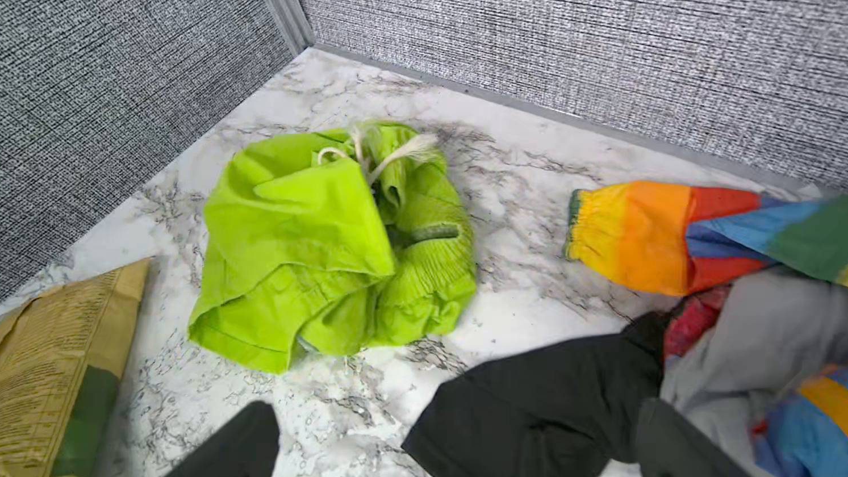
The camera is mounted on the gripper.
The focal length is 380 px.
<question>Does the green cloth at column 335, row 264 come in wider than 200 mm?</question>
<answer>yes</answer>
<question>For a robot that picked up the grey cloth at column 794, row 323, which way would it carry it to reach the black cloth at column 517, row 434, left or right in the frame?</question>
<answer>left</answer>
<question>Left or right: which way does the grey cloth at column 794, row 323 travel to reach the green cloth at column 335, row 264 in this shot?</question>
<answer>left</answer>
